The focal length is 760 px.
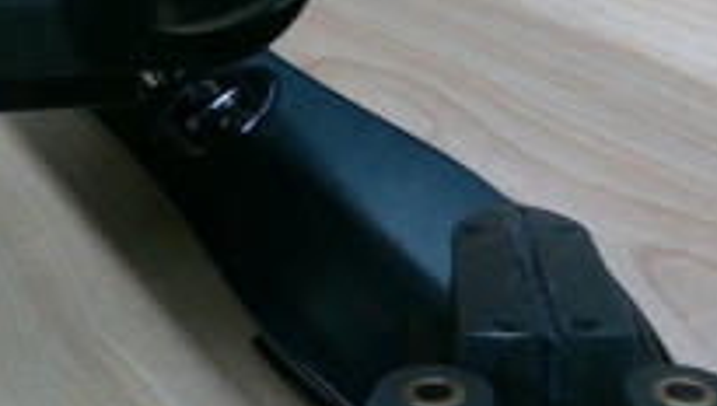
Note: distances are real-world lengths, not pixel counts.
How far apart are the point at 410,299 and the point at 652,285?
0.05 m

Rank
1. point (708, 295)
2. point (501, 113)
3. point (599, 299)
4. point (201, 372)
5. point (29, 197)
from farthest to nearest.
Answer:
point (29, 197)
point (501, 113)
point (201, 372)
point (708, 295)
point (599, 299)

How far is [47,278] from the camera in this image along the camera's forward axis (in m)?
0.17

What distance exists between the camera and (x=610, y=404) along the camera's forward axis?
64 mm

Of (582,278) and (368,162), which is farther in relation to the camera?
(368,162)

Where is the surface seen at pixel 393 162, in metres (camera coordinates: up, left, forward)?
(0.007, -0.007, 0.138)

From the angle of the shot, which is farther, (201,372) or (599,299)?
(201,372)

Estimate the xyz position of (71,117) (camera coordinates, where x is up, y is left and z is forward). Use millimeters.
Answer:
(22, 73, 207)

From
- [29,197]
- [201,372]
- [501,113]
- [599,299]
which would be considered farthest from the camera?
[29,197]

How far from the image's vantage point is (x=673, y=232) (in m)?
0.14

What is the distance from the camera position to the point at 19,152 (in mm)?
204

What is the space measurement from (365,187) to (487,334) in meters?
0.07

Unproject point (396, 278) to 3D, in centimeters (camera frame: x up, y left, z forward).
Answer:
(-1.2, -0.6, 11.6)

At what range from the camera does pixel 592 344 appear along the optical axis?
0.06m

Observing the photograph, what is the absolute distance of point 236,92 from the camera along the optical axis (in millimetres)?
167

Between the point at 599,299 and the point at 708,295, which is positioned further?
the point at 708,295

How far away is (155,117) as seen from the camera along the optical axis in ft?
0.55

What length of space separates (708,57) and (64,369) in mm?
148

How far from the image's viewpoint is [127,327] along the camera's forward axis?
0.16 m

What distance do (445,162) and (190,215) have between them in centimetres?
5.7

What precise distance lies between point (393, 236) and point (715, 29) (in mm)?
96

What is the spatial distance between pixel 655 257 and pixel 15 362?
127mm

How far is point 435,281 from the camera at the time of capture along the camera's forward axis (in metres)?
0.11
